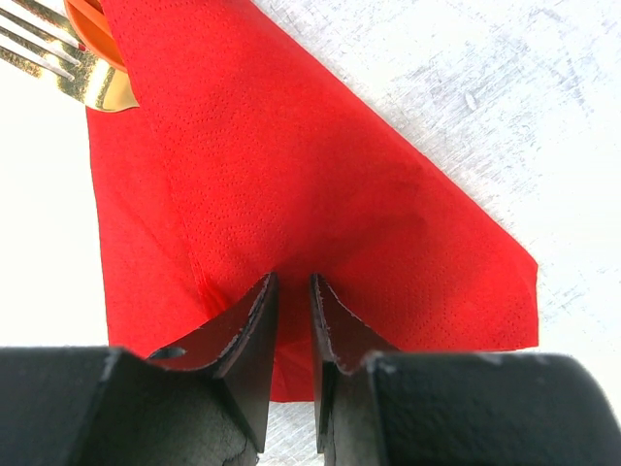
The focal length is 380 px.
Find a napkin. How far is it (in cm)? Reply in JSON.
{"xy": [248, 169], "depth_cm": 14.0}
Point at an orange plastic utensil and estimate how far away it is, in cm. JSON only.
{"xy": [95, 24], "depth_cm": 13.2}
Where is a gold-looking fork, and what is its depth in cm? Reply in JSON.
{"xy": [40, 44], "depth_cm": 13.8}
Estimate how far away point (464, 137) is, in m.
0.143
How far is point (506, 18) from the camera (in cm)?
13.5
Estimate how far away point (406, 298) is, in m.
0.147
